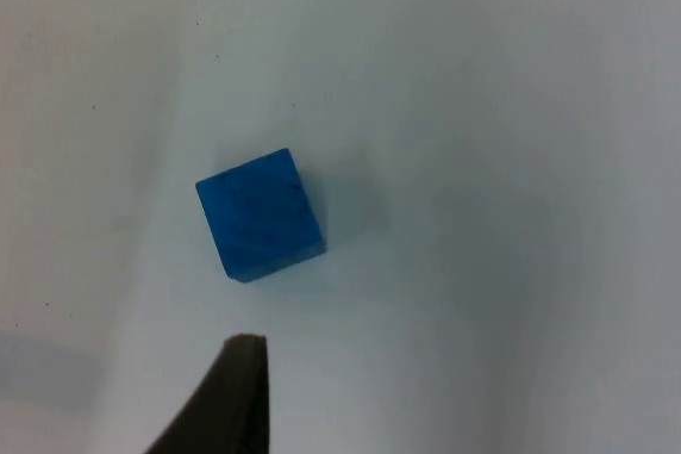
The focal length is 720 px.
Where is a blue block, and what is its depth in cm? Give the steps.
Position in the image: (264, 227)
Endpoints: (214, 235), (306, 199)
Apparent size = √((306 - 214)² + (235 - 199)²) = 99 px
Actual size ≈ 4.7 cm
Distance = focal length · actual size / apparent size = 720 · 4.7 / 99 = 34.2 cm
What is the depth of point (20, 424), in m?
0.384
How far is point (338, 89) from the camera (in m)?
0.409
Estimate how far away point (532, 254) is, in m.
0.380
